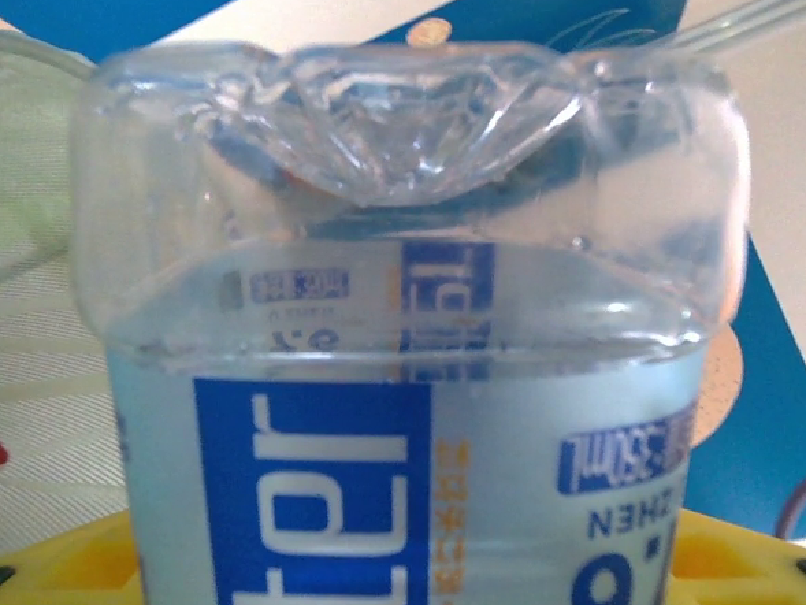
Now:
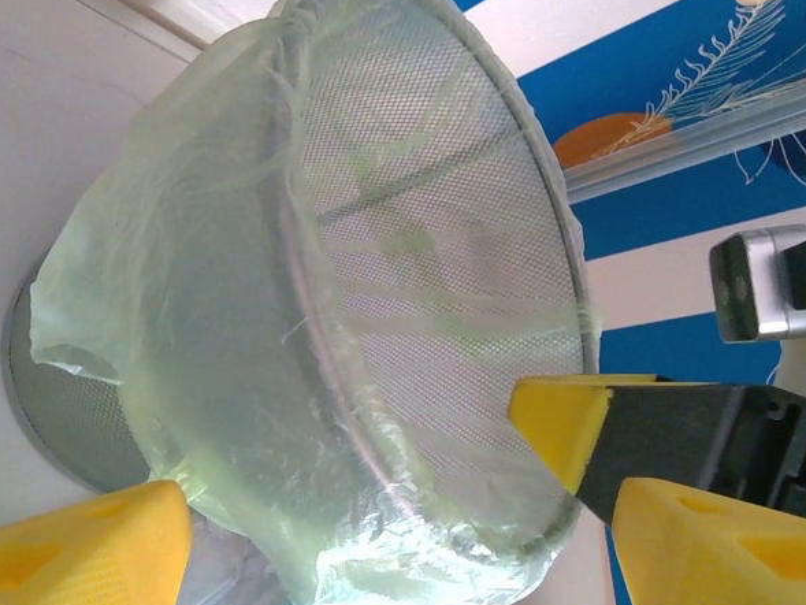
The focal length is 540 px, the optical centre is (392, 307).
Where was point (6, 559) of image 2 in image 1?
on the gripper
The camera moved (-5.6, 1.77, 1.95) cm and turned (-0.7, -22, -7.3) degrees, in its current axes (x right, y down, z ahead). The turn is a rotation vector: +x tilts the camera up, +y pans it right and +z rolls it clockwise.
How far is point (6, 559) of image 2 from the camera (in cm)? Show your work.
Match in image 1: it moves with the camera, so can't triangulate
Depth ≈ 7.1 cm
